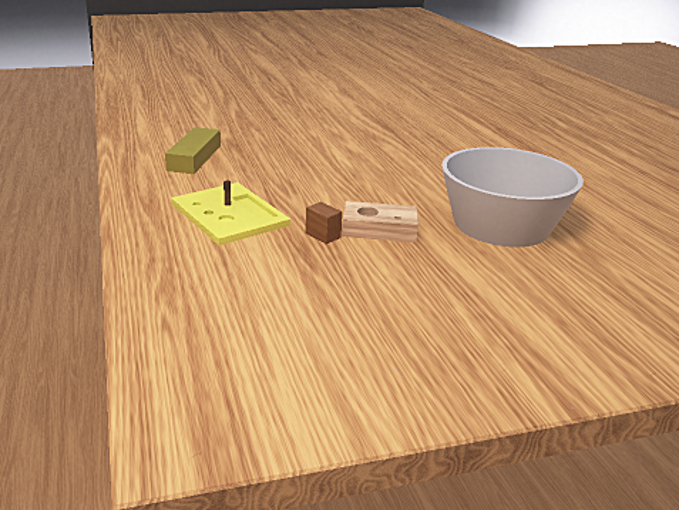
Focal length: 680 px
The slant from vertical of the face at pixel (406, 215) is 89 deg.
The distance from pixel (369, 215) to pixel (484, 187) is 14cm.
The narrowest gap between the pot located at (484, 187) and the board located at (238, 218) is 16cm.
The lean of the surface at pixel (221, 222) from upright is 85 deg.
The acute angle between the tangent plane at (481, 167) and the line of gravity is 18 deg.
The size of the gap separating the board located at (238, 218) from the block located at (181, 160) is 6cm.
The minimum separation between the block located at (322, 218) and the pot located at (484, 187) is 11cm.
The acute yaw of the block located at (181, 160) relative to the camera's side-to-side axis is 81 deg.
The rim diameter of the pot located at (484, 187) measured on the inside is 12cm.
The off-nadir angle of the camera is 61 deg.
